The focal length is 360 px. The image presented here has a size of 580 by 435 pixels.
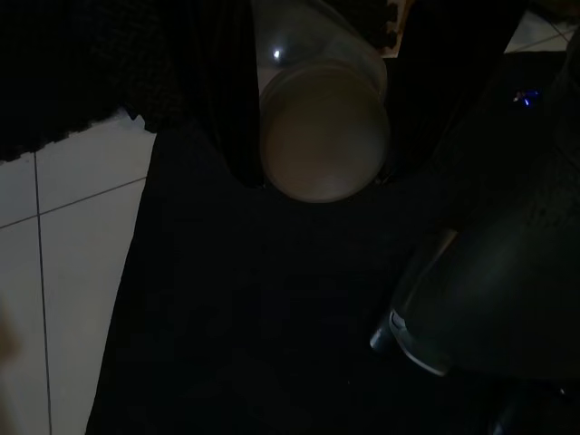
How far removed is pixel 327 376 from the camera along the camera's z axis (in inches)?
20.58

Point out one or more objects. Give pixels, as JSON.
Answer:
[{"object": "clear plastic container", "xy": [323, 126]}]

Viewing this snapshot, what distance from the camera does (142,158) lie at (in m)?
0.719

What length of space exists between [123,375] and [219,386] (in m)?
0.150

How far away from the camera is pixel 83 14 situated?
578mm

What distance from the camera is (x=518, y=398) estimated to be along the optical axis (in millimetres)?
473

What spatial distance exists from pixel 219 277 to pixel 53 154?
0.473 metres

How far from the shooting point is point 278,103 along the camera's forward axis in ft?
0.266

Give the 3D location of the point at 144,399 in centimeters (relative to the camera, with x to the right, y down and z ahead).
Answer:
(-21.4, 25.7, 52.4)

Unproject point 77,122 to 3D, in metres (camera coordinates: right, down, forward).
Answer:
(-0.458, -0.219, 0.768)

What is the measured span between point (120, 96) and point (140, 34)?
0.137 meters

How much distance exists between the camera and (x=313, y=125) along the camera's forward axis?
0.267 ft

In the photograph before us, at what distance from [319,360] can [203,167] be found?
414 mm

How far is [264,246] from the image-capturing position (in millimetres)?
617

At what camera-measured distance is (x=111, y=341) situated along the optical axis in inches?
22.22
